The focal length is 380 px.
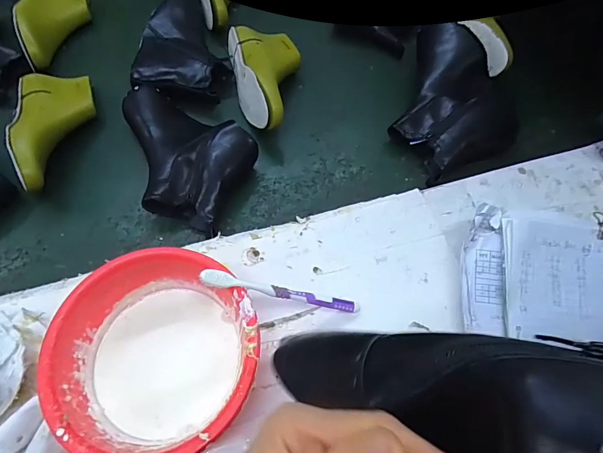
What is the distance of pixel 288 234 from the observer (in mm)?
479

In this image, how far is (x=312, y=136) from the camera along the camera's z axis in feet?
1.98

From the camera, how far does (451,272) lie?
1.523 ft

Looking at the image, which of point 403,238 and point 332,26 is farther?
point 332,26

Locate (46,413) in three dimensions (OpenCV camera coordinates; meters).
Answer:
(-0.213, 0.156, 0.303)

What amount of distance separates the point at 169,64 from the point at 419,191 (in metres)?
0.43

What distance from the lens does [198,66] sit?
0.60 metres

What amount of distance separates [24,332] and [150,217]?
0.20 meters

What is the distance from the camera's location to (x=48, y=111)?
0.54 meters

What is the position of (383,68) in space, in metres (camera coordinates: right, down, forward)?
(0.145, -0.283, 0.693)

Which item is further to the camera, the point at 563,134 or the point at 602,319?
the point at 563,134

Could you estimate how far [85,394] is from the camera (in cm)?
35.3

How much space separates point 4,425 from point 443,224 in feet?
1.71

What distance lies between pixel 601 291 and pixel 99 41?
0.88m

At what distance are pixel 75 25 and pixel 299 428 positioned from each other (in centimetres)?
83.9

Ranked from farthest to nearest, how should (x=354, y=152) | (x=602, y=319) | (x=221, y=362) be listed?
(x=354, y=152) > (x=602, y=319) > (x=221, y=362)

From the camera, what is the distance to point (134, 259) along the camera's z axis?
1.250 ft

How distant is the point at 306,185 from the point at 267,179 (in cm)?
5.7

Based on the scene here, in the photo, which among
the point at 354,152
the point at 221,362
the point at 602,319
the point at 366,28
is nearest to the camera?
the point at 221,362

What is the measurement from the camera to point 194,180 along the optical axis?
50.9 cm

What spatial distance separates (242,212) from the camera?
0.53m

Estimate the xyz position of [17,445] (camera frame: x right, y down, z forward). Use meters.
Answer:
(-0.265, 0.203, 0.336)

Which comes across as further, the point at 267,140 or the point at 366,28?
the point at 366,28
